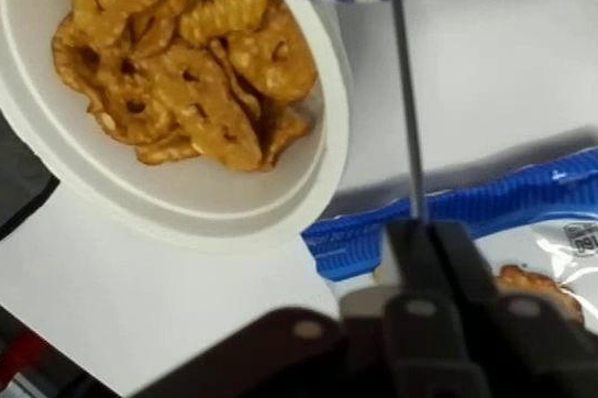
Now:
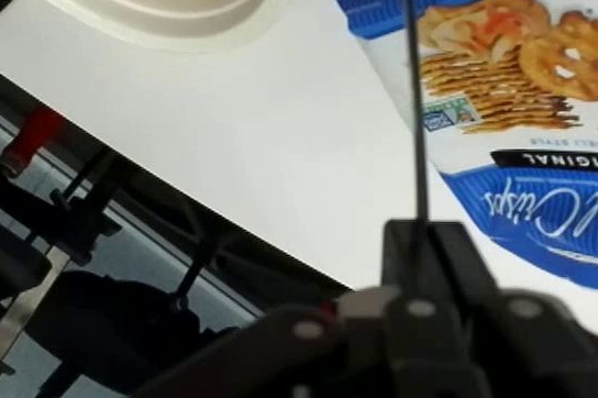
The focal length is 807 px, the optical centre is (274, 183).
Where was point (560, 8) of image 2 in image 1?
[499, 261]
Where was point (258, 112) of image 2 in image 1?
hidden
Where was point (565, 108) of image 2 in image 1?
hidden
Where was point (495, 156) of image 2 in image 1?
hidden
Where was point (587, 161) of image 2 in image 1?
out of view
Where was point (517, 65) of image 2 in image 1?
hidden
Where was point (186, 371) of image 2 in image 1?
on the gripper
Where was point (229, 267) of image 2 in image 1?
out of view
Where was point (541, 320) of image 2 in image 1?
on the gripper
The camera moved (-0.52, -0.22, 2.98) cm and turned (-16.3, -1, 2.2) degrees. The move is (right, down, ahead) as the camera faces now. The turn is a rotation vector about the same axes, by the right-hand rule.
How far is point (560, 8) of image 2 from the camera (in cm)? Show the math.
Match in image 1: (499, 261)
Lens distortion: small
Corrected for the turn = (499, 261) rotated by (16.3, 1, -2.2) degrees = (516, 20)
Shift in x = 516 - 560 = -44 px
Pixels from centre = 516 - 274 = 242 px
Depth = (focal length * move right - pixels from centre * move ahead) / shift = (807 * (-0.52) - 242 * 2.98) / (-44) = (-419.64 - 721.16) / (-44) = -1140.8 / (-44) = 25.9 cm
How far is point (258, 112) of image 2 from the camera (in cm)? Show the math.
Match in image 1: hidden, so can't triangulate
Depth by eye ~ 43.5 cm
